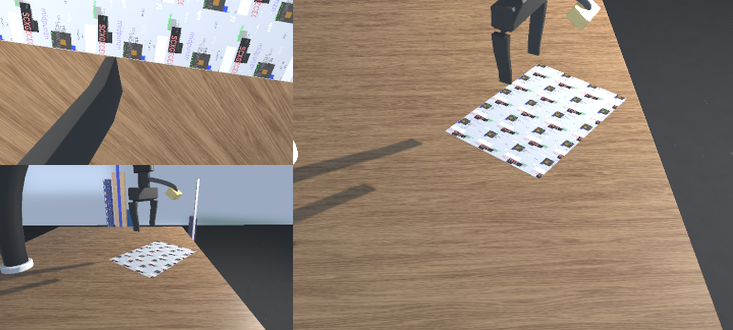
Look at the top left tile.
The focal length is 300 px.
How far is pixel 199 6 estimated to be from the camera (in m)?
0.237

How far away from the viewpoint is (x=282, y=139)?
333 millimetres

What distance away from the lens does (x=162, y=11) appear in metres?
0.245

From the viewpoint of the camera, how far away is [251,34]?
0.248 m

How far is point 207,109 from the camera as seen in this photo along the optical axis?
0.314 m

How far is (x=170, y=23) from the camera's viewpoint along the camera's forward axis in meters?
0.251

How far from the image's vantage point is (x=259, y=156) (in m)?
0.357
